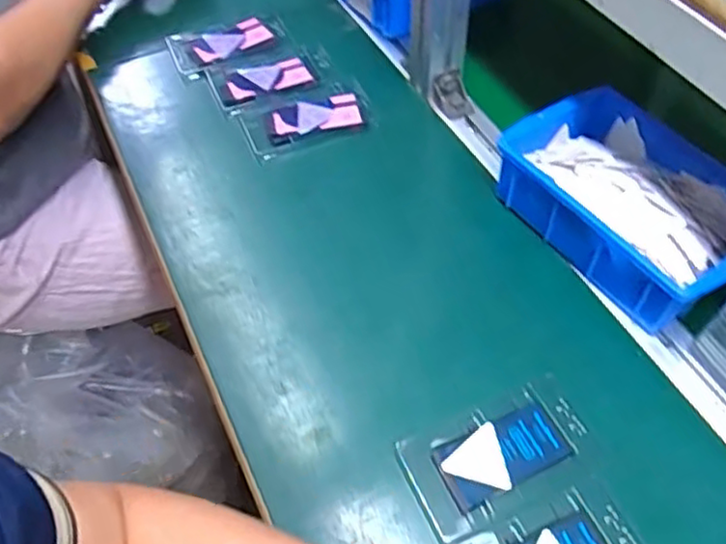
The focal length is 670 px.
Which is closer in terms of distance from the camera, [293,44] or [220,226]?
[220,226]

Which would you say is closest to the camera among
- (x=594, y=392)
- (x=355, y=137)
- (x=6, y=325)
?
(x=594, y=392)

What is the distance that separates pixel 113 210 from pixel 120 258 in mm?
58

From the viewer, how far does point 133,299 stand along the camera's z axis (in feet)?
2.69

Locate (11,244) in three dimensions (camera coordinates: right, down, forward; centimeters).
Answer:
(-39.3, -3.1, 76.0)

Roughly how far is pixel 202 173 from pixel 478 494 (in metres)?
0.38

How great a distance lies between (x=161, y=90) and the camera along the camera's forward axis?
713 millimetres

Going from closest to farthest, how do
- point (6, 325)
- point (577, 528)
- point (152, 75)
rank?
point (577, 528) < point (152, 75) < point (6, 325)

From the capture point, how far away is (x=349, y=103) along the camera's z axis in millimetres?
665

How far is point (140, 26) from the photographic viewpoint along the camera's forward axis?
0.83 m

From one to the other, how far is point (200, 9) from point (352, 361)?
55.0 cm

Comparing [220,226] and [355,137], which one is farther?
[355,137]

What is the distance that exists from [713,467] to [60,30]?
2.228 feet

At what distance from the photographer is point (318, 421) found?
1.562 ft

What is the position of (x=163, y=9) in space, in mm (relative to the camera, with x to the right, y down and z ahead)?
(-245, -325, 831)

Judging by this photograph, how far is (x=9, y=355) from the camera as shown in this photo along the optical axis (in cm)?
90.7

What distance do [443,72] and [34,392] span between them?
1.933 ft

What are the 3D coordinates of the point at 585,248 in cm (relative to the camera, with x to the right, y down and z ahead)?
(17.5, -1.9, 52.2)

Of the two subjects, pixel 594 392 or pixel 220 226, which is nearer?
pixel 594 392

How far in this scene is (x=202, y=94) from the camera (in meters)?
0.70

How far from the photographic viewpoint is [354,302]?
1.776ft

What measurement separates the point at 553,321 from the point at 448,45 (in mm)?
290

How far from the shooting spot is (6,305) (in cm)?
78.1
